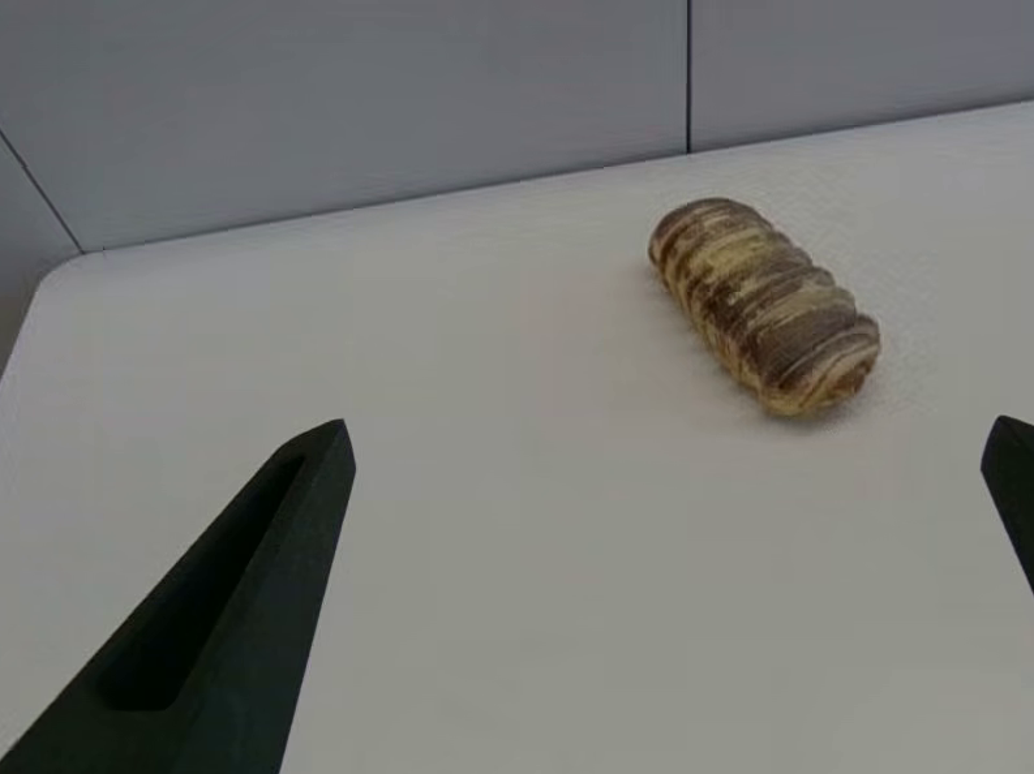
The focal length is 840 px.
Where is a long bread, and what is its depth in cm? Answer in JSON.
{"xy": [764, 305], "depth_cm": 40.7}
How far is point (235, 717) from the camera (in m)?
0.081
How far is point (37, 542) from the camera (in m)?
0.400
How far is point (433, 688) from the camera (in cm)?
34.0
